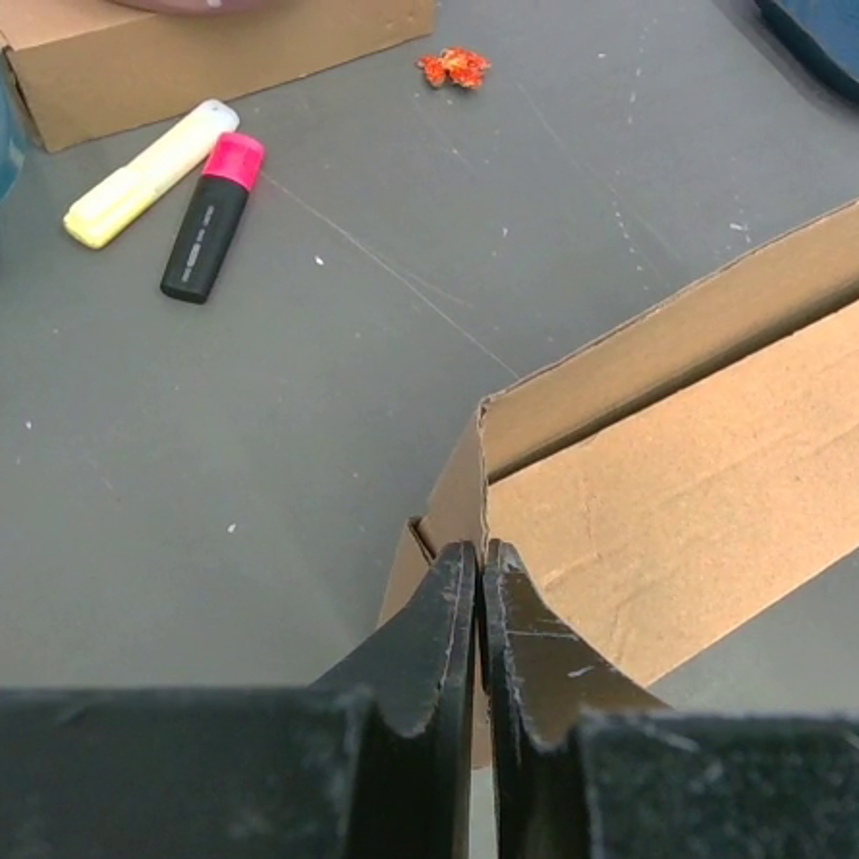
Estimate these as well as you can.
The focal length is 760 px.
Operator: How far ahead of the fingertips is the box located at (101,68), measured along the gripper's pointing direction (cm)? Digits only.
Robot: 32.4
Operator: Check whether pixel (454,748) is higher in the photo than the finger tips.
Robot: no
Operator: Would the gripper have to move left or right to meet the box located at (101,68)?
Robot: left
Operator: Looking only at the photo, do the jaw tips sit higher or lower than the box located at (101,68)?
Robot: lower
